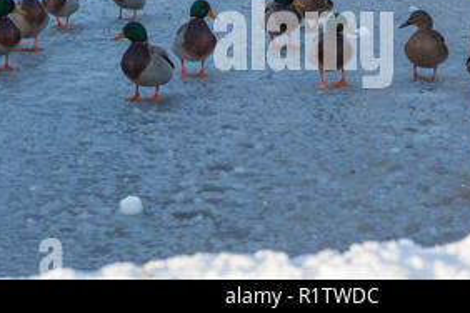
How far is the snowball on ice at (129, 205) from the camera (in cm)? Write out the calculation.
Opposite edges: (118, 205), (143, 205)
Physical span ≈ 11.7 cm
Apparent span = 143 - 118 = 25 px
Focal length ≈ 880 px
Depth = focal length · physical span / apparent span = 880 · 11.7 / 25 = 411.8 cm
